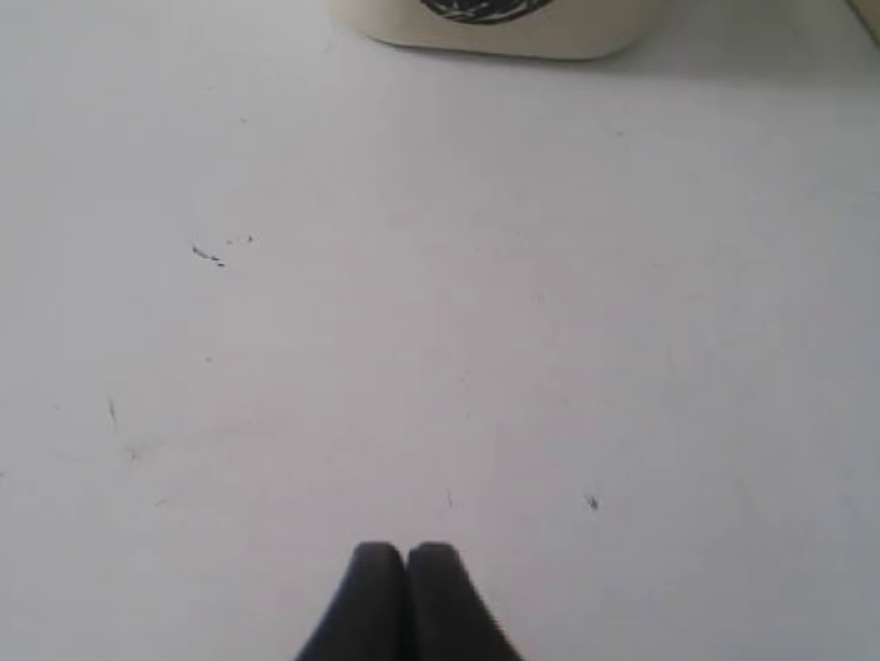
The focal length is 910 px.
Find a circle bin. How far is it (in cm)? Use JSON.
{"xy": [491, 4], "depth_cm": 37.3}
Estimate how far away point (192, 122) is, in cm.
35.4
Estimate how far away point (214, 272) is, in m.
0.30
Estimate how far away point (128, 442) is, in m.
0.25
